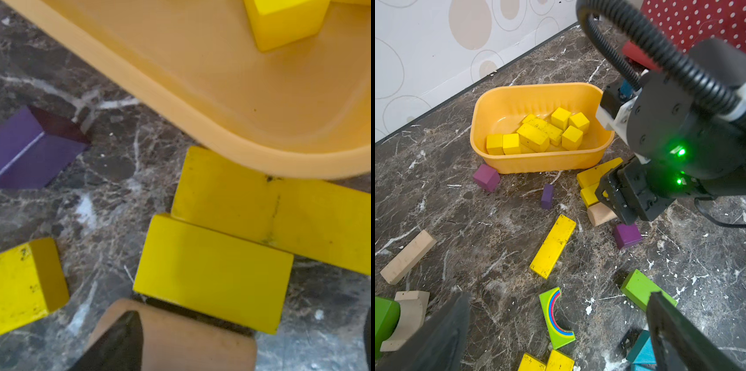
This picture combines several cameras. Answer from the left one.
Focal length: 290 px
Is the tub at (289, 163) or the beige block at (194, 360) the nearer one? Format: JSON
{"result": "tub"}
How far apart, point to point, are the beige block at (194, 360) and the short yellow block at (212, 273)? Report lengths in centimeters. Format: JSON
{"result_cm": 2.8}
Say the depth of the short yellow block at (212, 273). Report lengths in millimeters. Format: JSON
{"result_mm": 122}
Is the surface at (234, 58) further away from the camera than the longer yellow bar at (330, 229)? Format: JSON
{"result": true}
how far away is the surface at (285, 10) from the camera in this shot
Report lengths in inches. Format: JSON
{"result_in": 3.9}
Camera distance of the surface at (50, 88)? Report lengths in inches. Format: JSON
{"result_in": 6.3}
